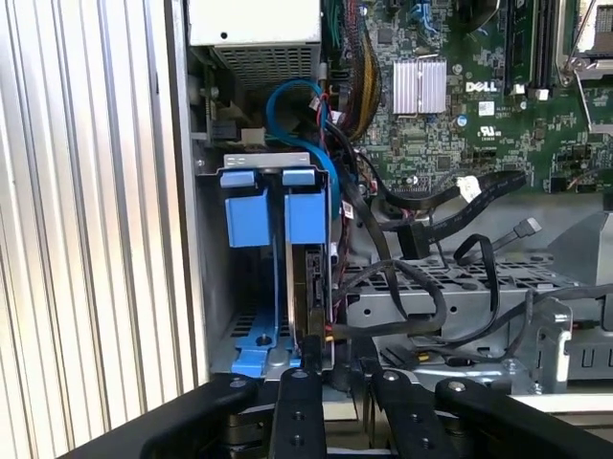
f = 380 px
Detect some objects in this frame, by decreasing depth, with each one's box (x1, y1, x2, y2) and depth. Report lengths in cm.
- green motherboard: [360, 0, 613, 193], 32.2 cm
- silver heat sink: [393, 59, 447, 115], 31.0 cm
- black cable: [331, 216, 350, 285], 27.8 cm
- black cable: [433, 234, 500, 345], 27.2 cm
- black cable: [326, 120, 358, 175], 24.9 cm
- black cable: [335, 162, 408, 319], 22.7 cm
- black cable: [474, 283, 613, 340], 22.6 cm

